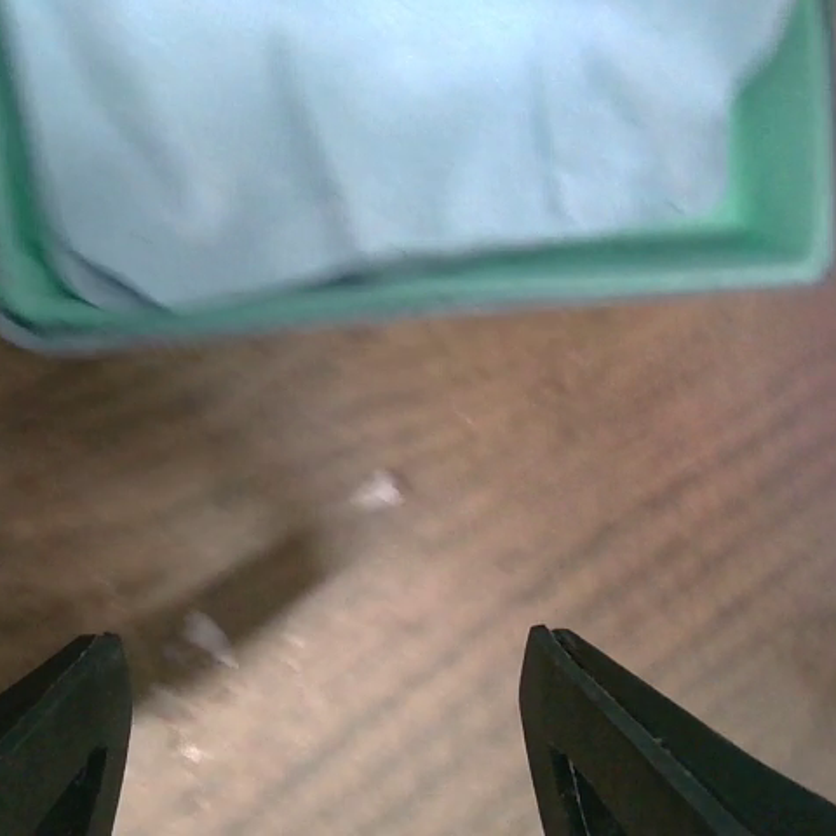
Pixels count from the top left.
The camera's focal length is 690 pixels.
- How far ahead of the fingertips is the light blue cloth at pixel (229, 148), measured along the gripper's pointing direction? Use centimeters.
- Estimated 3.6 centimeters.
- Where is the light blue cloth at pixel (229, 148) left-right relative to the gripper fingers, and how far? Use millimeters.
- 14 millimeters to the left, roughly.
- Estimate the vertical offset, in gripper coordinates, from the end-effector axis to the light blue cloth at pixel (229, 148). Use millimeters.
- It's 66 millimeters up.
